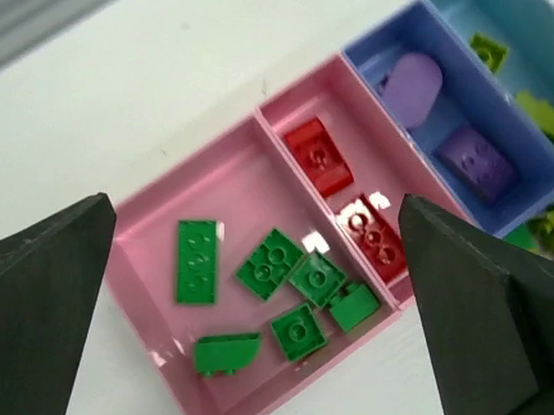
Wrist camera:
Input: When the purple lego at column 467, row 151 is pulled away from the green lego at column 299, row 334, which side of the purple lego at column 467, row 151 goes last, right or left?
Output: left
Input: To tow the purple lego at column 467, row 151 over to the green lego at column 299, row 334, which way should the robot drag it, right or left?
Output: left
